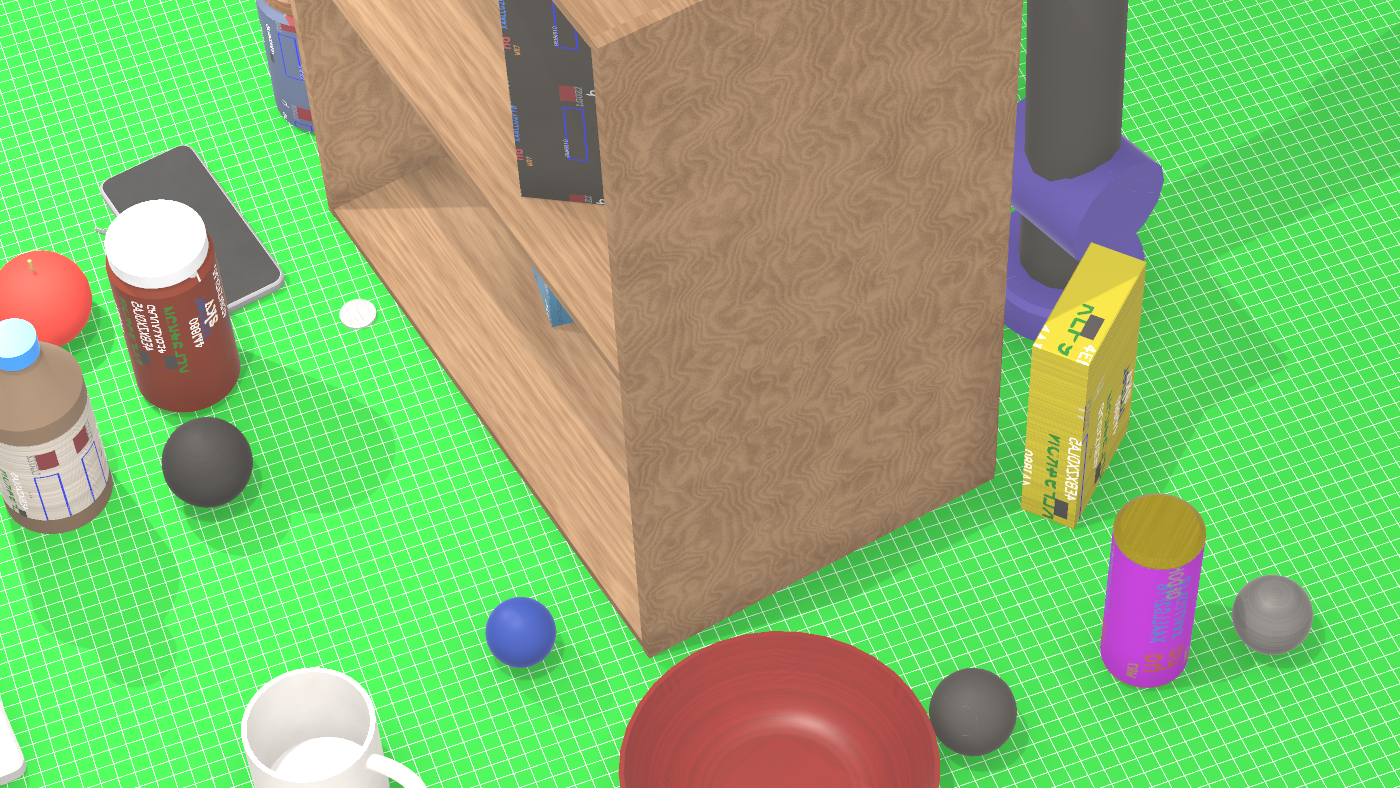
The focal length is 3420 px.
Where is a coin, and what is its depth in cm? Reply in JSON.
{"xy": [357, 314], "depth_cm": 224.1}
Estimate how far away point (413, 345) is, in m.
2.227
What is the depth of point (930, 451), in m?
2.081
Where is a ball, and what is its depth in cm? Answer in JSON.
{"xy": [1272, 614], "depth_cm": 202.5}
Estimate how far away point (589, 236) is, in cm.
192.1
